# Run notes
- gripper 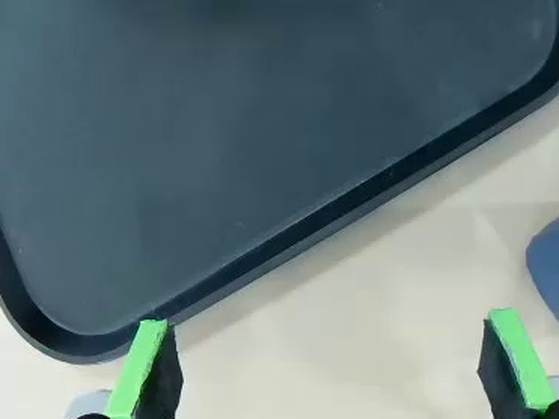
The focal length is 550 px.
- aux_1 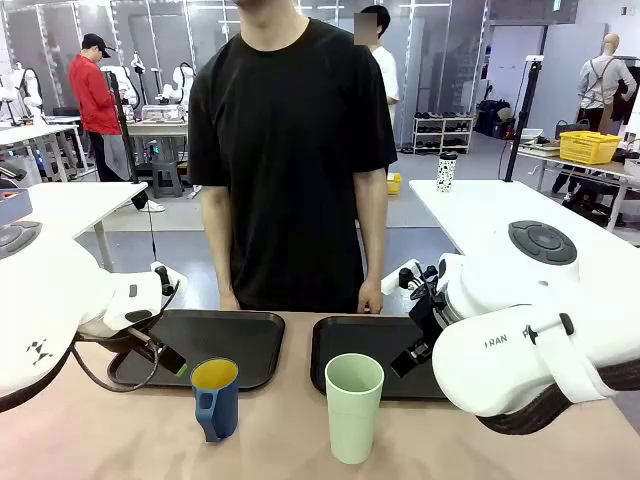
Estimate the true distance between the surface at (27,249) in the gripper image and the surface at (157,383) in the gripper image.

7.7 inches

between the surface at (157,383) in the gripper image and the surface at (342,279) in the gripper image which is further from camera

the surface at (342,279) in the gripper image

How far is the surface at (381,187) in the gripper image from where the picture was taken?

9.3 inches

